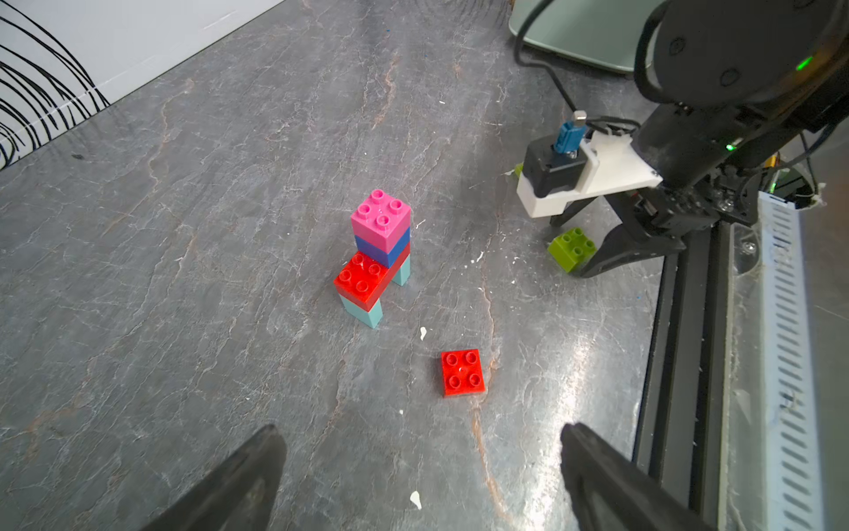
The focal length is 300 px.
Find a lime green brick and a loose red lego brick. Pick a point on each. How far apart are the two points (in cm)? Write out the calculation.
Lime green brick: pixel (571, 248), depth ~ 29.8 cm
Loose red lego brick: pixel (463, 372), depth ~ 23.8 cm
Gap across the image ~ 15.2 cm
Depth gap = 29.8 - 23.8 = 6.0 cm
Total distance = sqrt(gap across the image**2 + depth gap**2) = sqrt(15.2**2 + 6.0**2) = 16.3 cm
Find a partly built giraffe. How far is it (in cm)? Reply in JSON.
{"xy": [379, 258], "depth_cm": 23.1}
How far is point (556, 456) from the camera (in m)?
0.231
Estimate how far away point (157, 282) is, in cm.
28.7
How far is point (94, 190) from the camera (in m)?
0.336
